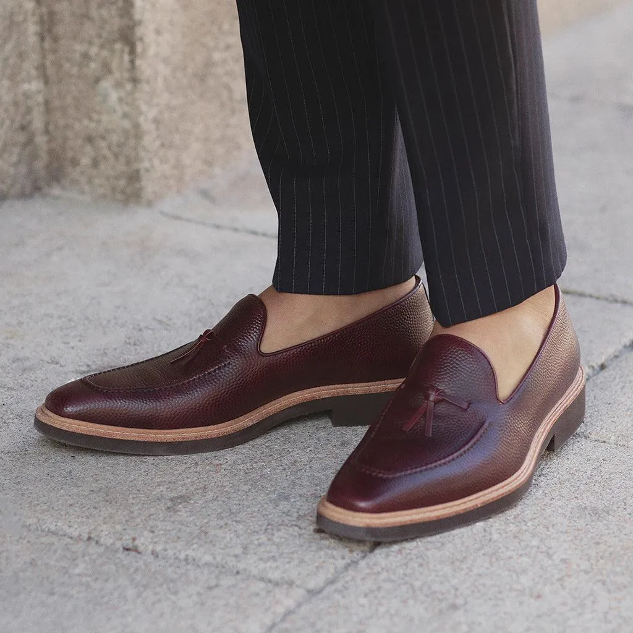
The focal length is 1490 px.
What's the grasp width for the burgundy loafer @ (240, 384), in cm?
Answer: roughly 8.6cm
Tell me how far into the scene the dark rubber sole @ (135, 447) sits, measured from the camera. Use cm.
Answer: roughly 101.9cm
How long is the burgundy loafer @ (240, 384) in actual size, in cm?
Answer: roughly 27.6cm
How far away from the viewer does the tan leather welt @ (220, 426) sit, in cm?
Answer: roughly 103.3cm
